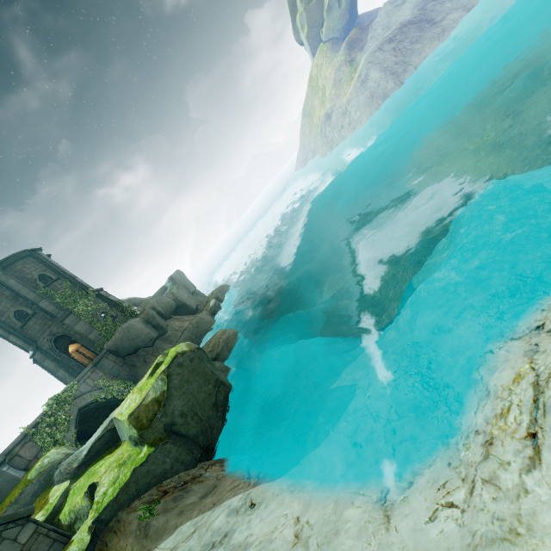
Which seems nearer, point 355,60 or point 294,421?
point 294,421

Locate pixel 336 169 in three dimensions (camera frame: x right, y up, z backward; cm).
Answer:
(818, 1433, -3712)

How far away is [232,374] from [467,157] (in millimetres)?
22865

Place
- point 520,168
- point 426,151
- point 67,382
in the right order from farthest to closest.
1. point 426,151
2. point 67,382
3. point 520,168

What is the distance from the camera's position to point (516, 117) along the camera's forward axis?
56.3ft

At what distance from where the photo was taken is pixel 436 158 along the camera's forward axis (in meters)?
23.0

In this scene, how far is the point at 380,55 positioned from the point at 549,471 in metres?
38.5

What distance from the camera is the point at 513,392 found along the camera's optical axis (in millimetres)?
3490

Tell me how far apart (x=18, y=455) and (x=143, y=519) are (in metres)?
8.81

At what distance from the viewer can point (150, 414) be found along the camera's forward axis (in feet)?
25.6

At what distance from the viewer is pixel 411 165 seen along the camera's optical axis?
25.2 m

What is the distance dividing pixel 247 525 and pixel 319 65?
63.3 metres

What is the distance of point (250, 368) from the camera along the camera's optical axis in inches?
522

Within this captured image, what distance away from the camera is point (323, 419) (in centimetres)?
693

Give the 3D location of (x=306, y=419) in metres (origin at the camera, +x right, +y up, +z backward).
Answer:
(0.84, -3.98, -7.61)

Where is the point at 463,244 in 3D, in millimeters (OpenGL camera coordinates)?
(4588, 766, -6719)

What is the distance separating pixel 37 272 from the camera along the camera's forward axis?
21.6m

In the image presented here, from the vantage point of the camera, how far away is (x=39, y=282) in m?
21.2

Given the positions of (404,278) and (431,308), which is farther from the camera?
(404,278)

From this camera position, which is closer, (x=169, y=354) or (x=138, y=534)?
(x=138, y=534)

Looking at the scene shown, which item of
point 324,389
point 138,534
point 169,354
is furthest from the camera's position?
point 169,354

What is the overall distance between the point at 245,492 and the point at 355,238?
26.1 meters

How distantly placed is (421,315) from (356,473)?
3573 millimetres
